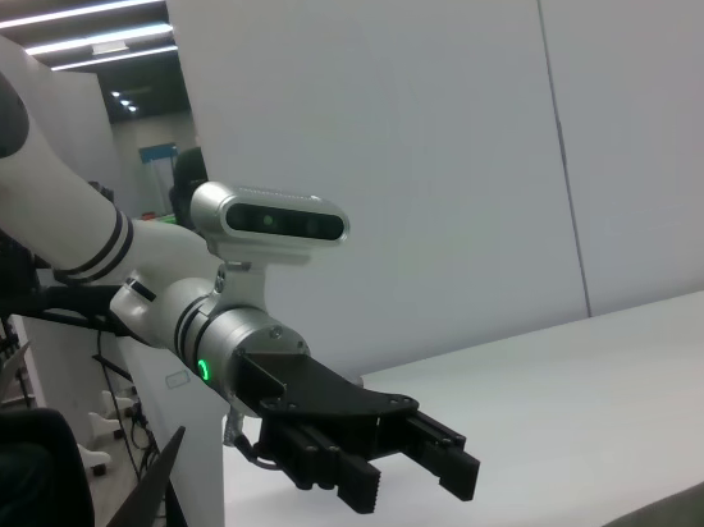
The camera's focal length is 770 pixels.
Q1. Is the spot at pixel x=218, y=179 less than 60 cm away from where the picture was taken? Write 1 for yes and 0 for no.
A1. 0

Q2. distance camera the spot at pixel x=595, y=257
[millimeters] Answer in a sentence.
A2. The spot at pixel x=595, y=257 has a depth from the camera of 918 mm.

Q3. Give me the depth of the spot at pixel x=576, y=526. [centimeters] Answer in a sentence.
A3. Measured from the camera, the spot at pixel x=576, y=526 is 44.8 cm away.

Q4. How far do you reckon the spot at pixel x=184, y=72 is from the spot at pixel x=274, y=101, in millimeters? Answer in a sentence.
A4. A straight line from the spot at pixel x=184, y=72 to the spot at pixel x=274, y=101 would be 98 mm long.

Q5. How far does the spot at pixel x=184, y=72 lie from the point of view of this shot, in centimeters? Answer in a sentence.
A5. The estimated depth of the spot at pixel x=184, y=72 from the camera is 82.9 cm.

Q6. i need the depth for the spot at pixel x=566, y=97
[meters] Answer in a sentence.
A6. The spot at pixel x=566, y=97 appears at a camera distance of 0.887 m.

